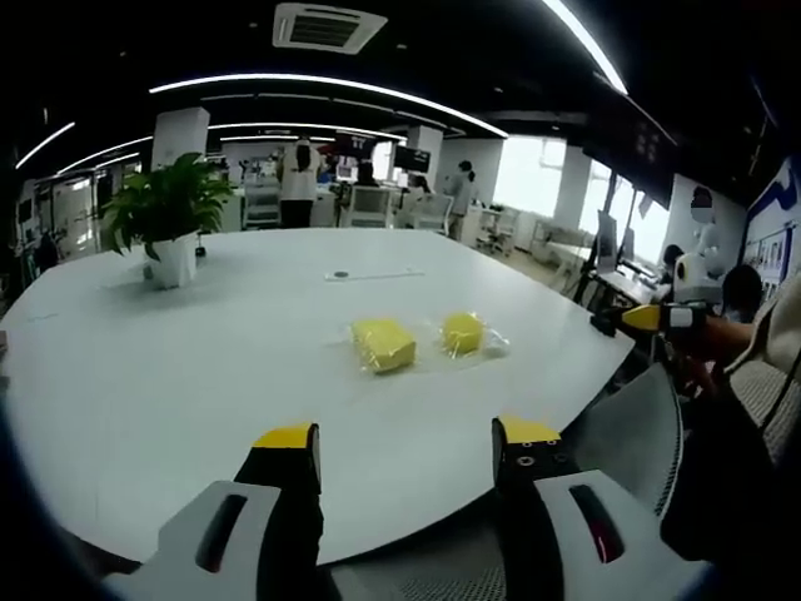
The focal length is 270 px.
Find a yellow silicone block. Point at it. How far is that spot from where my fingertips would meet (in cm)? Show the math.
Where the fingertips would meet: pixel (400, 403), depth ≈ 12.4 cm
Yellow silicone block: pixel (384, 344), depth ≈ 38.0 cm
Ahead = object depth - fingertip depth = 38.0 - 12.4 = 25.6 cm
Right of the fingertips ≈ -2.8 cm
Down from the fingertips ≈ 1.3 cm
Total distance = sqrt(ahead^2 + right^2 + down^2) = sqrt(25.6^2 + (-2.8)^2 + 1.3^2) = 25.8 cm
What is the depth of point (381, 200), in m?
2.747
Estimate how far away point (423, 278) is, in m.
0.752
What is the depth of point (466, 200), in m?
3.641
